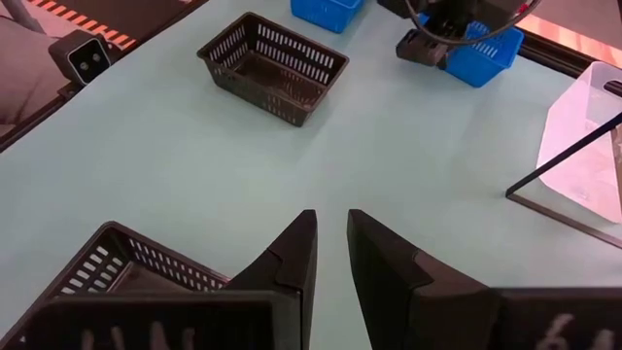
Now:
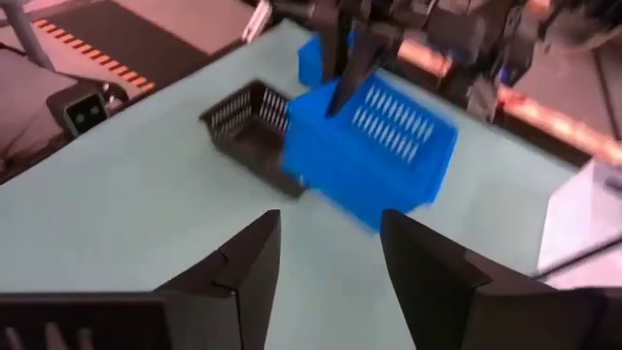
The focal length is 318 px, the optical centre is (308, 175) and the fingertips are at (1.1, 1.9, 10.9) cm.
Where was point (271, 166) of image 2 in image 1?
[275, 95]
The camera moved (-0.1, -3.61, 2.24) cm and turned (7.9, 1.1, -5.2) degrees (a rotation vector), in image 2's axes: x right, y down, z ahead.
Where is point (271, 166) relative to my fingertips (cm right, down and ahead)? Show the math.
Match in image 1: (275, 95)
Lens distortion: small
Corrected for the turn = (275, 95) rotated by (-7.9, -1.1, 5.2) degrees = (275, 137)
Parallax in y = 137 − 166 = -29 px
Pixels from centre = 137 − 175 = -38 px
Depth = (focal length × move down − pixels from centre × move ahead) / parallax = (318 × (-3.61) − (-38) × 2.24) / (-29) = (-1147.98 − (-85.12)) / (-29) = -1062.86 / (-29) = 36.7 cm
Right of the camera = (x − centre x) × depth / focal length = (271 − 308) × 36.7 / 318 = -4.3 cm
Down from the camera = (y − centre y) × depth / focal length = (166 − 175) × 36.7 / 318 = -1.0 cm
From the fingertips = (right, down, depth) − fingertips = (-4.3, -1.0, 36.7) − (1.1, 1.9, 10.9) = (-5.4, -2.9, 25.8) cm
Would the fingertips close on that exact spot? no
